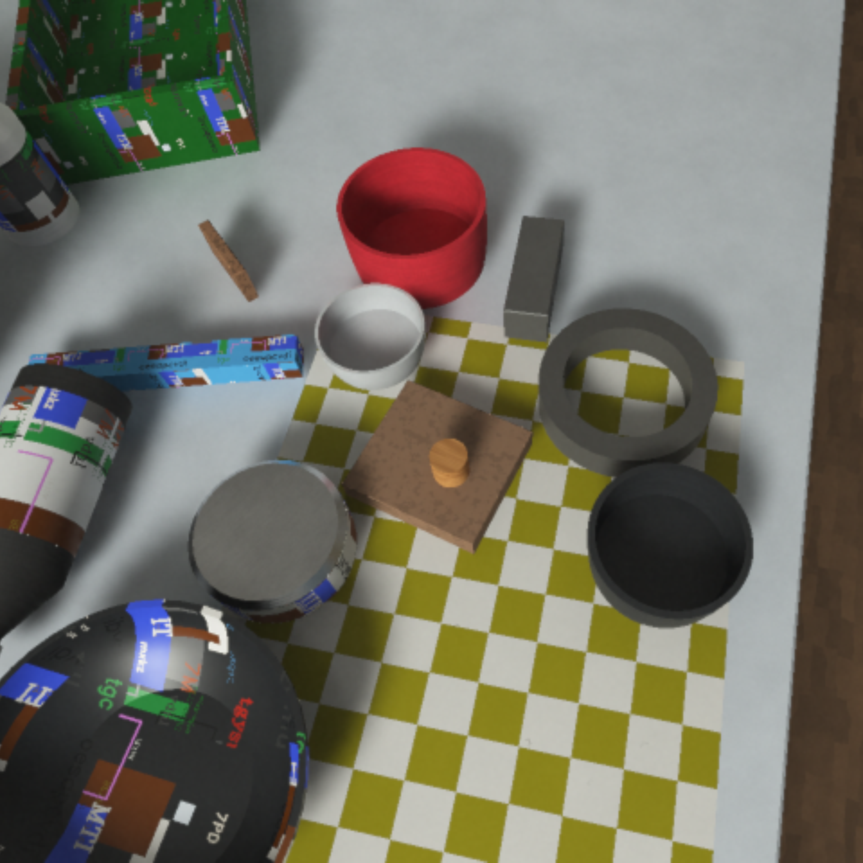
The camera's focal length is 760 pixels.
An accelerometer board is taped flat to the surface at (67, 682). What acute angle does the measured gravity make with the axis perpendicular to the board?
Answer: 45°
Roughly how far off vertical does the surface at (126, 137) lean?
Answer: 0°
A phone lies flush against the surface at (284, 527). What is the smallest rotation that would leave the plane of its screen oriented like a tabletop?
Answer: 0°
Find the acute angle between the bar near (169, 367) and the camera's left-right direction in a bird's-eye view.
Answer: 2°
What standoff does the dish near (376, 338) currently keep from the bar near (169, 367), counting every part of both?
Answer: 1.4 cm
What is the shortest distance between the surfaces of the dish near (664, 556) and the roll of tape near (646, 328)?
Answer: 0.7 cm
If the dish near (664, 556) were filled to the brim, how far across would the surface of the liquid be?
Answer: 7.7 cm
